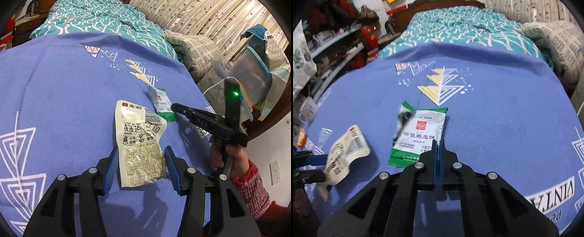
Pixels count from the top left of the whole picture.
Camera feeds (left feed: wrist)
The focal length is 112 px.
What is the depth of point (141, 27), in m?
0.757
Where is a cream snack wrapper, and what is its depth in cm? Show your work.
Location: (140, 144)
Edges: (117, 144), (158, 142)
Apparent size = sqrt((158 - 117)^2 + (144 - 142)^2) = 41 px
Physical size ≈ 5.1 cm
Depth = focal length * physical size / apparent size = 112 * 5.1 / 41 = 13.9 cm
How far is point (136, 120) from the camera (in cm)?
15.1
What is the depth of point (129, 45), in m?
0.345
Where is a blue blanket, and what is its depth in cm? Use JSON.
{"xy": [63, 102], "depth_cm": 14.0}
